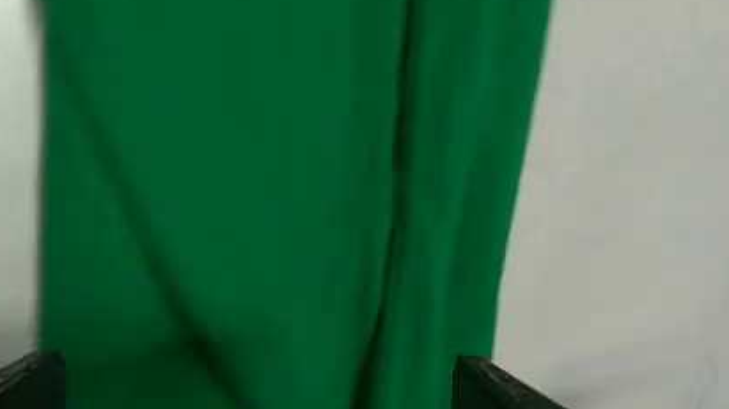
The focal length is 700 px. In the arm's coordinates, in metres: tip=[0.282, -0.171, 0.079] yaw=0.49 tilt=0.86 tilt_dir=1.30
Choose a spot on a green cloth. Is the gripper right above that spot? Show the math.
Green cloth: at (295, 46)
Where the gripper would land: (125, 300)
Gap right in the image ≈ 0.056 m
Gap up in the image ≈ 0.069 m
Image right, in the arm's axes = (cos(yaw), sin(yaw)) = (cos(0.49), sin(0.49)) = (0.882, 0.471)
Image up, in the arm's axes = (-sin(yaw), cos(yaw)) = (-0.471, 0.882)
Move = gap right · image right + gap up · image up = 0.056 · (0.882, 0.471) + 0.069 · (-0.471, 0.882) = (0.017, 0.087) m
Goal = tip + move = (0.282, -0.171) + (0.017, 0.087) = (0.299, -0.084) m
Length of the move = √(0.017² + 0.087²) = 0.089 m
Lined up (within 0.02 m)? 0.089 ≥ 0.02, so no
